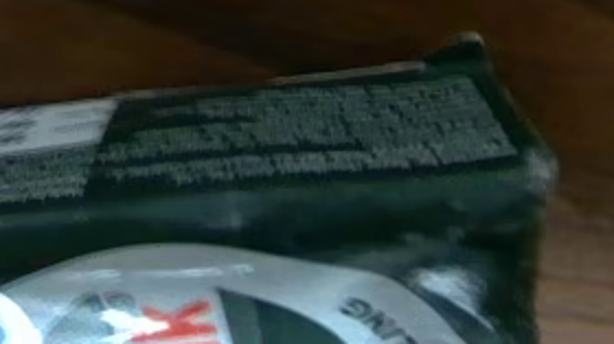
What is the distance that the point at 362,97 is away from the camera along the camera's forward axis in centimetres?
6.9

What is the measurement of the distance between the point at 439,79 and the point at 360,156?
0.056ft

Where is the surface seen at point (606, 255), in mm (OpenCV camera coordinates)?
(36, 10, 89)

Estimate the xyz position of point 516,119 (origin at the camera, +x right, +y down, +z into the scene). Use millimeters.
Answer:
(18, -5, 62)

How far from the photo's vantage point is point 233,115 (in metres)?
0.068

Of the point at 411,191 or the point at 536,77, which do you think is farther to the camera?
the point at 536,77

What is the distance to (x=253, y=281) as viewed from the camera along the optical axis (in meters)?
0.056

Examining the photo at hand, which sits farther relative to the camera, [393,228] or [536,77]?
[536,77]

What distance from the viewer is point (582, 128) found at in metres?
0.080

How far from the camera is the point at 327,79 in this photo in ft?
0.243

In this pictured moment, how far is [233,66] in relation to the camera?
7.4 centimetres

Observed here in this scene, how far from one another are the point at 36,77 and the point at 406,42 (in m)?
0.039

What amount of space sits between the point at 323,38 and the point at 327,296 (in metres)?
0.029

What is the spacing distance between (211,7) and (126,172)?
0.83 inches

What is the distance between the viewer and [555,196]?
0.084 meters

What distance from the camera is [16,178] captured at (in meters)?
0.060

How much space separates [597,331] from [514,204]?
0.161 feet

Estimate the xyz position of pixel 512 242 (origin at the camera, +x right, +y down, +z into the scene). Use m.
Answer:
(0.016, 0.005, 0.057)

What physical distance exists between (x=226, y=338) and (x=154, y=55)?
0.031 m

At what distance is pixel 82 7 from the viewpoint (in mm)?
70
